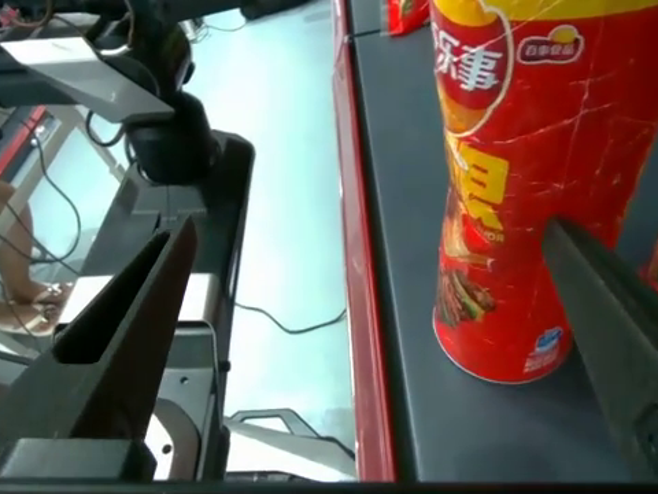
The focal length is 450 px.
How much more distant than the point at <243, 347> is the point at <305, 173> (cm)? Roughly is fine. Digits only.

42

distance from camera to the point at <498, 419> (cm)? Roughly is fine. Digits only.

20

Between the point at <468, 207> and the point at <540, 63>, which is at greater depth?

point at <468, 207>

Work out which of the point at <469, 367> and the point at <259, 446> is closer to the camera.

point at <469, 367>

